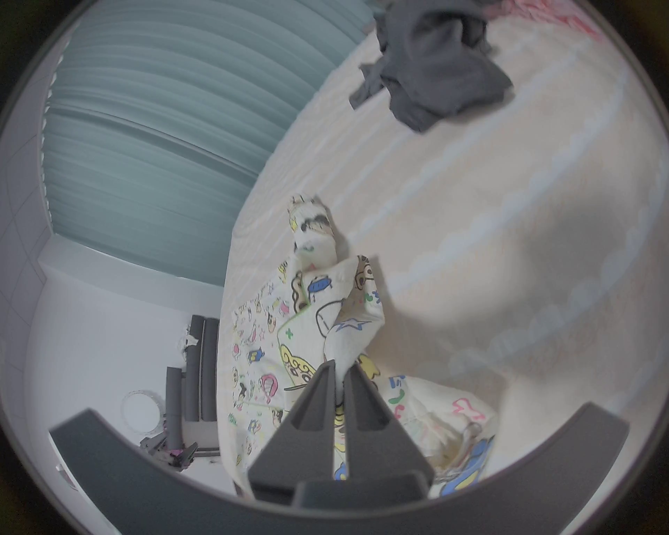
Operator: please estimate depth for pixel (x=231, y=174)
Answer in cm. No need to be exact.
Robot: 120 cm
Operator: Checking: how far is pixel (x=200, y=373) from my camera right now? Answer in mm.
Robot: 1519 mm
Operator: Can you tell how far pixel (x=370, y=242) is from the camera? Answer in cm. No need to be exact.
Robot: 19 cm
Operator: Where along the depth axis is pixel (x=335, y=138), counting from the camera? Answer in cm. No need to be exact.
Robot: 33 cm
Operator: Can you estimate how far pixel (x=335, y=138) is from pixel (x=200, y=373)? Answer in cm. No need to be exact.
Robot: 237 cm
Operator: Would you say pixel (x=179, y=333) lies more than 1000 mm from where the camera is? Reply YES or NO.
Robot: YES
